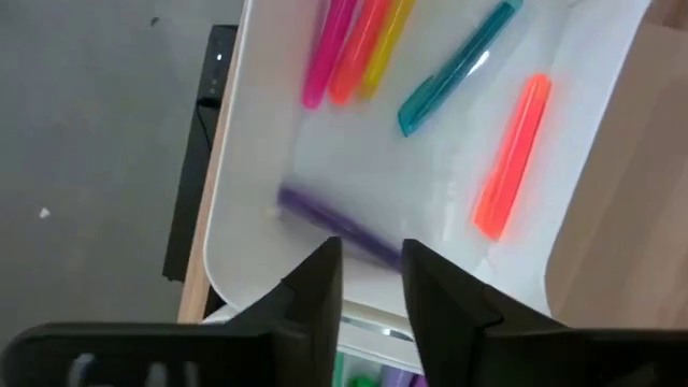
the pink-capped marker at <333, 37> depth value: 17.4 cm.
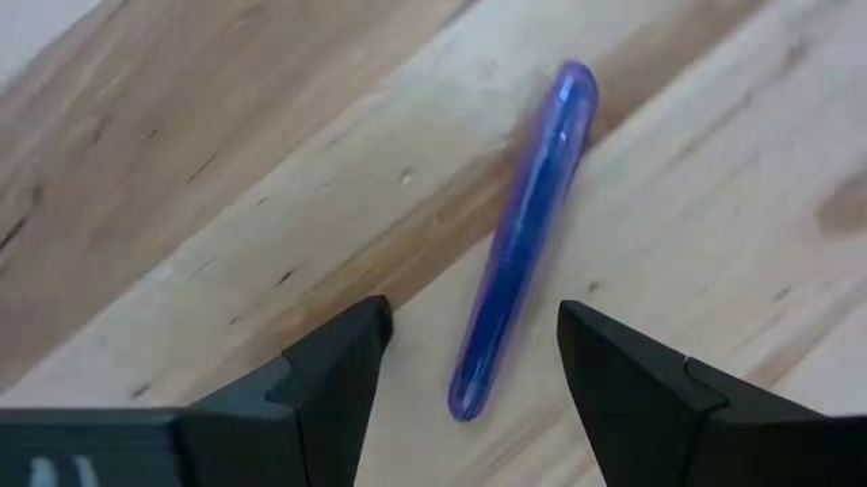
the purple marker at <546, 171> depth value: 8.5 cm.
